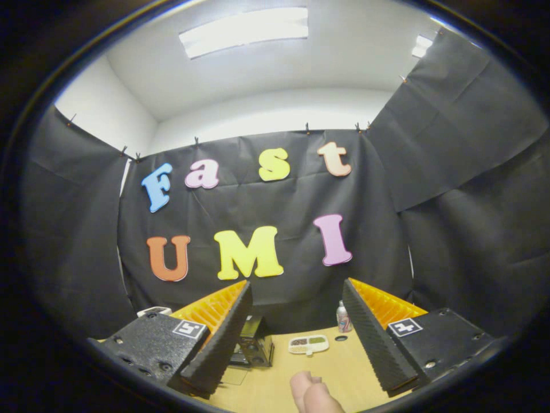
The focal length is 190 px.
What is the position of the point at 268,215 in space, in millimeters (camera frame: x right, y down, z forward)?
(-37, 56, 1023)

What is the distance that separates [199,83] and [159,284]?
88.68 inches

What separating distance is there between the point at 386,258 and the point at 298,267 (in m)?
0.510

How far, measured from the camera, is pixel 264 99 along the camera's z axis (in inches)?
71.24

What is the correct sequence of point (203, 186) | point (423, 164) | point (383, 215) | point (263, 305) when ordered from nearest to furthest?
point (423, 164), point (263, 305), point (383, 215), point (203, 186)

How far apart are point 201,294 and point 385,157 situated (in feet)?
4.686

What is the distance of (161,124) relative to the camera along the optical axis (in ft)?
6.180

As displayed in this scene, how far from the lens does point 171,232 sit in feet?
3.207

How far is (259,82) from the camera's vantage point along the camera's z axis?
172.3 centimetres

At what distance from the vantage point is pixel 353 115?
164.0 centimetres

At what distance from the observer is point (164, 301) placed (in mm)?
818

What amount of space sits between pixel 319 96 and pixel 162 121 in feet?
6.744

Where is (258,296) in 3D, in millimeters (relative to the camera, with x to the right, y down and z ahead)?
(-98, 523, 852)

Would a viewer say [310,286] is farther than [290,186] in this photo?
No

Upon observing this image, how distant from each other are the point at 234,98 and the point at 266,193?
5.600 feet

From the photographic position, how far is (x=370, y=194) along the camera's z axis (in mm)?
1005

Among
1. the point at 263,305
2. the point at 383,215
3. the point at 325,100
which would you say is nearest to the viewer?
the point at 263,305

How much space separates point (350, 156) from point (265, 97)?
145.1 cm

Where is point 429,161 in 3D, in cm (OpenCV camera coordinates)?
(71.1, -24.6, 61.0)

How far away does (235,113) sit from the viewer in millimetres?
1779

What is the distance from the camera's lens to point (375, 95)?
5.701 ft

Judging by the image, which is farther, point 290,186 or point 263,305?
point 290,186

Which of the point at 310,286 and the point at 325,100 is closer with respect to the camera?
the point at 310,286
